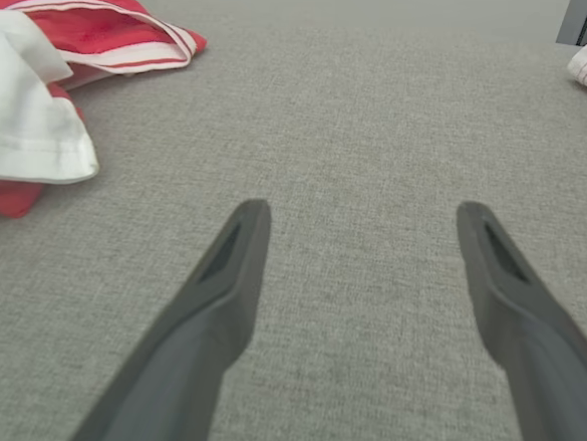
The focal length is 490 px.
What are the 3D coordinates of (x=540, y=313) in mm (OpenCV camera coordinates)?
(37, 14, 70)

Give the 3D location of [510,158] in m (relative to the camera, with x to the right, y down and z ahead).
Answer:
(0.111, -0.032, 0.238)

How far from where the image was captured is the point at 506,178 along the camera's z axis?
226mm

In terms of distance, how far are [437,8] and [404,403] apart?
0.617 metres

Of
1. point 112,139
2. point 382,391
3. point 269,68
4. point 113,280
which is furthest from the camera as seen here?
point 269,68

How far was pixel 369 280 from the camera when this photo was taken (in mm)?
190

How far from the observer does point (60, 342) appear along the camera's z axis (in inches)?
7.24

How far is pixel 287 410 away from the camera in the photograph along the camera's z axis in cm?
16.1

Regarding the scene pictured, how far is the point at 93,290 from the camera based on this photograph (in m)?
0.197

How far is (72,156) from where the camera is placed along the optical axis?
22.7 centimetres

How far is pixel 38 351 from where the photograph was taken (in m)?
0.183

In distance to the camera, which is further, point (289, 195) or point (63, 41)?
point (63, 41)

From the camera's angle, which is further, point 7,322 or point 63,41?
point 63,41

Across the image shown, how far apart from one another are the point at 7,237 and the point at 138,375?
0.174m

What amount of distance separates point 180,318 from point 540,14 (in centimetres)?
69.7

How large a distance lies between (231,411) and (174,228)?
3.25 inches

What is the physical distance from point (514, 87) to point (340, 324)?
20.9cm

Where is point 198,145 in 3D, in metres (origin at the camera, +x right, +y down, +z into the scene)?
(-0.047, -0.038, 0.255)

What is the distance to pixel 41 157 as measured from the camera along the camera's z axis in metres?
0.216

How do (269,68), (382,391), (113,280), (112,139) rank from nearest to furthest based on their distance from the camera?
1. (382,391)
2. (113,280)
3. (112,139)
4. (269,68)

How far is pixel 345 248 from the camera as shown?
0.659 feet

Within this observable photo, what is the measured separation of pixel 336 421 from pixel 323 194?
0.100 m
